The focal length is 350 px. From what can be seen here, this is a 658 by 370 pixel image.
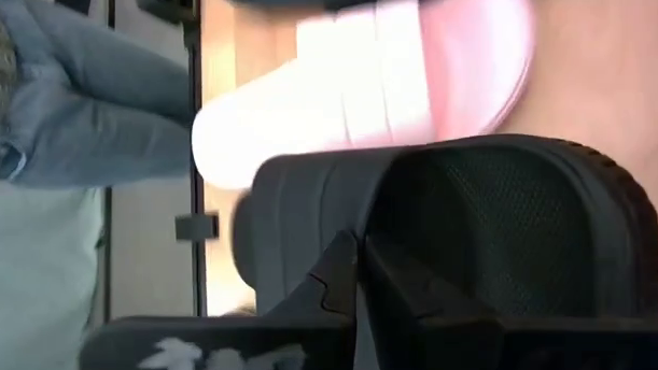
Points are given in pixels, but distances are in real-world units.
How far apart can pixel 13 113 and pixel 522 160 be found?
64.4 centimetres

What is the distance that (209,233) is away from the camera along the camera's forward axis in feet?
1.03

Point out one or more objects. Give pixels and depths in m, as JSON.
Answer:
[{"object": "black slide", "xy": [485, 226], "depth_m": 0.113}]

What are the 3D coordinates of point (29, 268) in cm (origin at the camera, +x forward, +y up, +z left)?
(151.8, -37.2, 133.3)

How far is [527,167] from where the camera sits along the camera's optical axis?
10.2 centimetres

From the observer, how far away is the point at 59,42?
1.759 feet

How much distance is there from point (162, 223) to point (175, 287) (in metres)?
0.28

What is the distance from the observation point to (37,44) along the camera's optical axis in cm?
50.8

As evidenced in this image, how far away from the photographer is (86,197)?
1.64m

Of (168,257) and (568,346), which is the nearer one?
(568,346)

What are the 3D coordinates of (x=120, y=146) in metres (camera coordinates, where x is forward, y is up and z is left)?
(0.646, 0.072, 0.394)

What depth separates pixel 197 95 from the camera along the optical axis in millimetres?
332

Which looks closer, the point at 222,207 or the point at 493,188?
the point at 493,188

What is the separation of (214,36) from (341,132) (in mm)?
201

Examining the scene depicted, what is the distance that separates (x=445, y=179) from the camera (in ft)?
0.40

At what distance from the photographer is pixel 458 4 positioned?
0.20 metres

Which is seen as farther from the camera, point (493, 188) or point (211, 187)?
point (211, 187)

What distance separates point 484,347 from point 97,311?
2096mm
